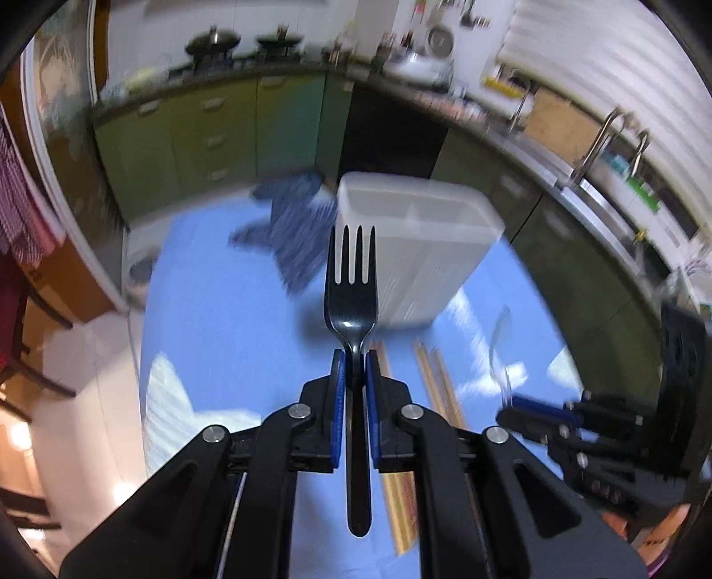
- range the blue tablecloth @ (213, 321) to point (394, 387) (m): 0.268
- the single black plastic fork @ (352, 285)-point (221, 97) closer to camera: single black plastic fork @ (352, 285)
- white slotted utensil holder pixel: white slotted utensil holder not found
